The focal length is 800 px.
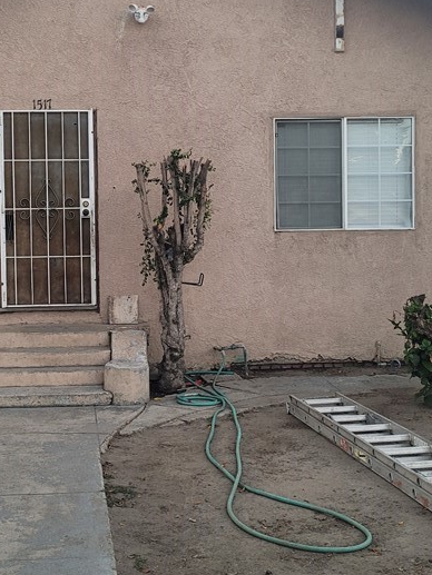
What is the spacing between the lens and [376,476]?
219 inches

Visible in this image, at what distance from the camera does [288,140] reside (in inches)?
355

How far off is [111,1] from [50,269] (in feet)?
9.89

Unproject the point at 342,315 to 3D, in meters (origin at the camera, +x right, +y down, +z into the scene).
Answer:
(1.40, 0.31, 9.12)

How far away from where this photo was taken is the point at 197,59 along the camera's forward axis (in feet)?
28.7

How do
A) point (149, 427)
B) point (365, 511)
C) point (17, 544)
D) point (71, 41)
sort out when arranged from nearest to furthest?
1. point (17, 544)
2. point (365, 511)
3. point (149, 427)
4. point (71, 41)

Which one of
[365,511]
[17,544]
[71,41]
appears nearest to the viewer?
[17,544]

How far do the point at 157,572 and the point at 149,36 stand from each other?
6.29 metres

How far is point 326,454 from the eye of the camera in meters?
6.12

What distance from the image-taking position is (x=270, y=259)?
8969mm

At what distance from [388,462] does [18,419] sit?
314 cm

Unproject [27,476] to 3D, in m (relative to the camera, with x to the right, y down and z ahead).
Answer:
(-1.26, 1.27, 5.26)

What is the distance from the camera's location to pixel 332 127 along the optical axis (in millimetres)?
9102

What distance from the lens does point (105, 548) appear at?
13.3 feet

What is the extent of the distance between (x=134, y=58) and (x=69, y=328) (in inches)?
120

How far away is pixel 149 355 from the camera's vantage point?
8761 millimetres

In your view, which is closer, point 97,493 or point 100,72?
point 97,493

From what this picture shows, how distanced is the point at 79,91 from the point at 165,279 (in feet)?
7.70

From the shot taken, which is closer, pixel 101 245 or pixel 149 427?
pixel 149 427

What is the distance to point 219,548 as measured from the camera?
431cm

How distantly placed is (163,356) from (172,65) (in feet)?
10.5

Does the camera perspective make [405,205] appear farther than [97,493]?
Yes

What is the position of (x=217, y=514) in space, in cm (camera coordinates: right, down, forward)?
(0, 137, 485)
